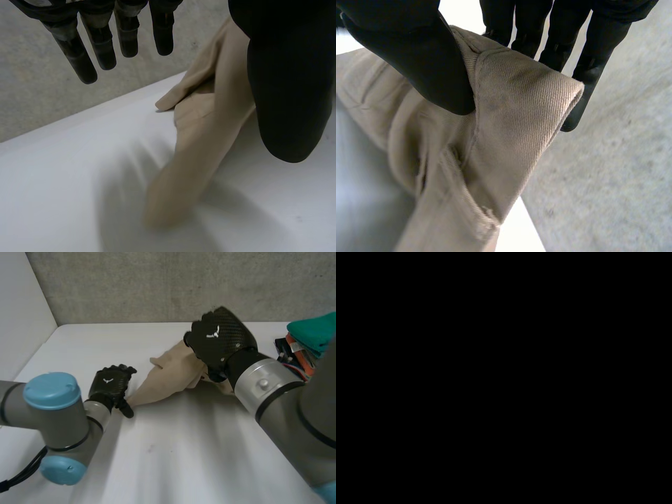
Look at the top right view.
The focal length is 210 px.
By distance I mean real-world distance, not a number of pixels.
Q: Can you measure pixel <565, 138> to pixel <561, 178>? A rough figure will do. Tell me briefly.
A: ~123 millimeters
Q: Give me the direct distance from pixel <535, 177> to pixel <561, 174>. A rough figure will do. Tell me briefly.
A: That's roughly 89 millimeters.
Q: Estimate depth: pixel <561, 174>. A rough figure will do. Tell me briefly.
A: Roughly 634 millimeters.
